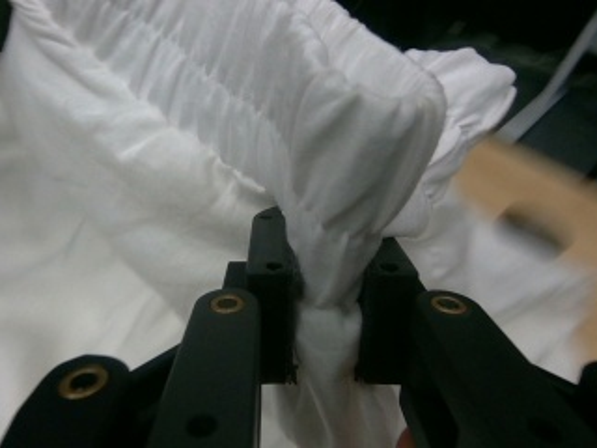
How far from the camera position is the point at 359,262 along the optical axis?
0.079 meters

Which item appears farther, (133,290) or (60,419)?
(133,290)

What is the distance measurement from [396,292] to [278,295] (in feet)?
0.072

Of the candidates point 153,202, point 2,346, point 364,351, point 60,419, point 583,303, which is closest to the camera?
point 60,419

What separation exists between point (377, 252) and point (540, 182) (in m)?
0.340

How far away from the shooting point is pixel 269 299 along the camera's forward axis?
0.076 metres

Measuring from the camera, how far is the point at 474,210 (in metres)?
0.326

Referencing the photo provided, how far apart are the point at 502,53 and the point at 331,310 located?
2.117 meters

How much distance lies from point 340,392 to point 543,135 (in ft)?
5.655

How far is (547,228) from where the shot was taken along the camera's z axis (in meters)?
0.323

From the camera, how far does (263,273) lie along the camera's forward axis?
0.074 metres

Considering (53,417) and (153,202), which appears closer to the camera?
(53,417)

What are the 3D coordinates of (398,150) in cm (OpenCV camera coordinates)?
(1.7, -1.2, 6.9)

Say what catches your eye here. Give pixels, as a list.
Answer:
- waistband [252, 103]

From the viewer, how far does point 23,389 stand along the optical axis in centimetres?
18.9

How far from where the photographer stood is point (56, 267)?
0.236m

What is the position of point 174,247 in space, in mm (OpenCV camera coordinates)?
(-37, 7, 118)

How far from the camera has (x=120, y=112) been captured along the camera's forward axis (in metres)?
0.120
